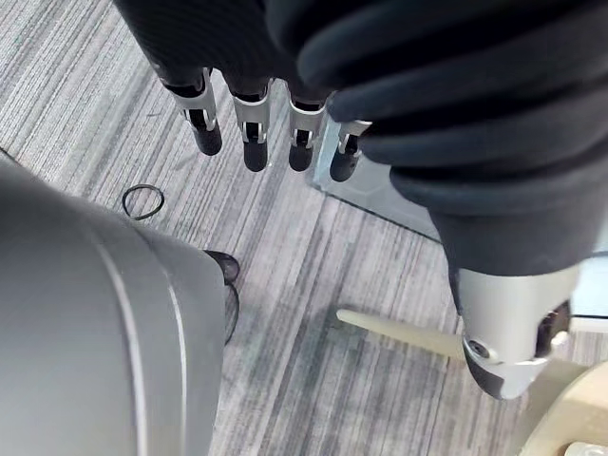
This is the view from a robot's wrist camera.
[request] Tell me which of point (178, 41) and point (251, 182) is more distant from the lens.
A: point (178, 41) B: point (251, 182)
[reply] B: point (251, 182)
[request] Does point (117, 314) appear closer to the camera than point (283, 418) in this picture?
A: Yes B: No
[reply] A: Yes
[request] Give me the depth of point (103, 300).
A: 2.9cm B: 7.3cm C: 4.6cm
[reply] B: 7.3cm
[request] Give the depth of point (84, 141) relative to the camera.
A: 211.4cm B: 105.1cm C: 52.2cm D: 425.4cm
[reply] C: 52.2cm
